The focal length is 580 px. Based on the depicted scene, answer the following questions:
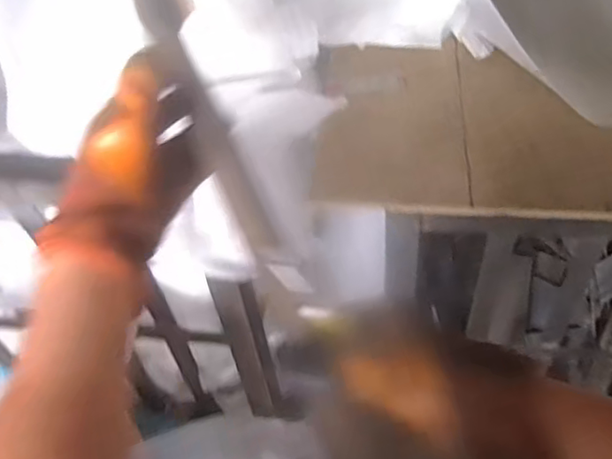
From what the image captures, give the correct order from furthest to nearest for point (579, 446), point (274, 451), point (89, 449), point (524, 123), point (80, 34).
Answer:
point (274, 451) > point (80, 34) > point (524, 123) > point (89, 449) > point (579, 446)

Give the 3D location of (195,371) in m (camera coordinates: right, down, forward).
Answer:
(-0.192, 0.258, 1.152)

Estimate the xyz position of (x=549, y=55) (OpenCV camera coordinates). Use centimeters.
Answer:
(42.1, -30.1, 92.7)

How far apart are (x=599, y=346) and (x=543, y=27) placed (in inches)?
32.01

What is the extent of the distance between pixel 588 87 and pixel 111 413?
33.82 inches

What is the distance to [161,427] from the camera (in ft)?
4.16

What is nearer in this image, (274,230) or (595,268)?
(274,230)

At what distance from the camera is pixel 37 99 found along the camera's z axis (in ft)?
2.72

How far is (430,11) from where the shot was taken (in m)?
0.71

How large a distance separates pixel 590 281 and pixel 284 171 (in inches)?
40.22

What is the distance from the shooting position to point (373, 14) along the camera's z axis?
2.428 feet

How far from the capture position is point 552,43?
925 millimetres

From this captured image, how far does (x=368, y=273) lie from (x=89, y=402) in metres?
0.47

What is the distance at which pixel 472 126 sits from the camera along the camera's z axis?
76.2 centimetres

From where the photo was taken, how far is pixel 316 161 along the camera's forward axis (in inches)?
29.67

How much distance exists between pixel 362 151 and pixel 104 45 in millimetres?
406

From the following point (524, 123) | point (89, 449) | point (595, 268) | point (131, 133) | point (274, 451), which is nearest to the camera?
point (89, 449)

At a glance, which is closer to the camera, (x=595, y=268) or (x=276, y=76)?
(x=276, y=76)

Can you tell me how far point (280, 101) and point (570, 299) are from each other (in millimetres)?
1031

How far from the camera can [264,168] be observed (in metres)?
0.75

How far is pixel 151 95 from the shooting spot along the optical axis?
39.2cm

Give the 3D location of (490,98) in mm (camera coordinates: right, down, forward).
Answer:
(265, -188, 788)

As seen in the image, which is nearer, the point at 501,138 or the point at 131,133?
the point at 131,133
